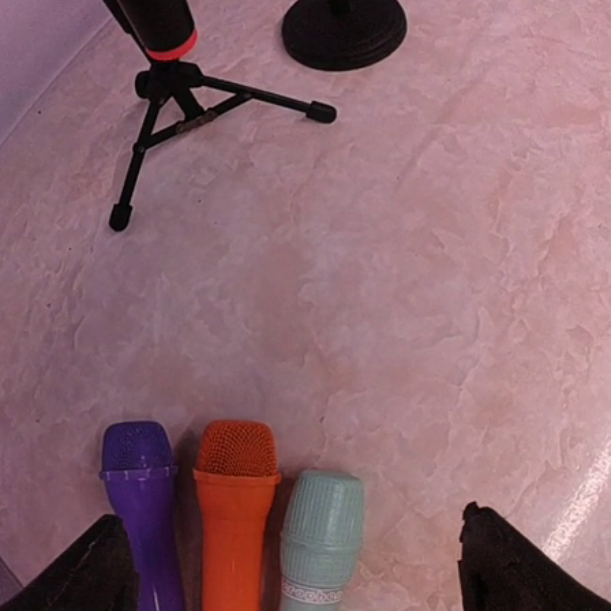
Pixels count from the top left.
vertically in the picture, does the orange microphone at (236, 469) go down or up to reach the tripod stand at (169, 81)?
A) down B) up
B
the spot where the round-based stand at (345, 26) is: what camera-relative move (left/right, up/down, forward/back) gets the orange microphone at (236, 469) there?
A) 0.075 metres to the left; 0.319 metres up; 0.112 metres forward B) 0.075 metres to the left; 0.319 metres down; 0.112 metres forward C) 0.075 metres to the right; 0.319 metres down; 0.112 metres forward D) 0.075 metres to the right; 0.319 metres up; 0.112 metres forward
D
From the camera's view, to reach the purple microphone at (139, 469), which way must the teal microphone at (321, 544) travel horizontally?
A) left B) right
A
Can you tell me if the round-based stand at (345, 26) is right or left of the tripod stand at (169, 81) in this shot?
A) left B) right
B
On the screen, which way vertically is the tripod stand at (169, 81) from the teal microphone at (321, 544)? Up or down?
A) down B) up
B
